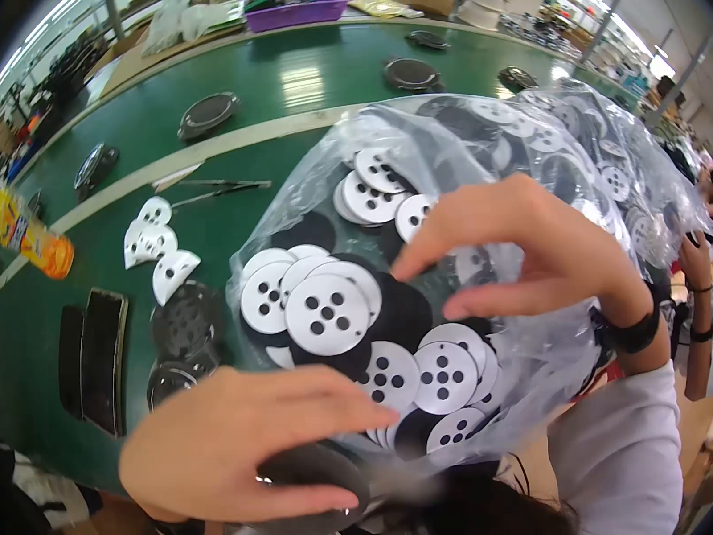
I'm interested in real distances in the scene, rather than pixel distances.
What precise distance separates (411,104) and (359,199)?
0.145m

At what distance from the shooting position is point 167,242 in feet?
0.834

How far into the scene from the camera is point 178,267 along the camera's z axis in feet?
0.791

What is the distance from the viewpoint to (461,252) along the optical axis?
25.3 cm

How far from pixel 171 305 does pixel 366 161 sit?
0.247 m

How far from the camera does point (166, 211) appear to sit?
266 millimetres

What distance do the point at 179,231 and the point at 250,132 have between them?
6.17 inches

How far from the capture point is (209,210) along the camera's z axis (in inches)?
10.58

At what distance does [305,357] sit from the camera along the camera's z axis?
0.201 m

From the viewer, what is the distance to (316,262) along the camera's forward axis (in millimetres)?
228

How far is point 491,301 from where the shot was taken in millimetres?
127

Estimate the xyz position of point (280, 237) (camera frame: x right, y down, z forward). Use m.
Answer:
(-0.075, -0.029, 0.262)

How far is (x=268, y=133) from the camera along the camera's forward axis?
312 mm

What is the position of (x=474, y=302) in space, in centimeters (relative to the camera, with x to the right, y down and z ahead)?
(6.0, 1.8, 13.1)

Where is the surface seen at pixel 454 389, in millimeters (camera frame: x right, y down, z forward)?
(80, 102, 203)

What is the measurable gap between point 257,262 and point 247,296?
1.43 inches
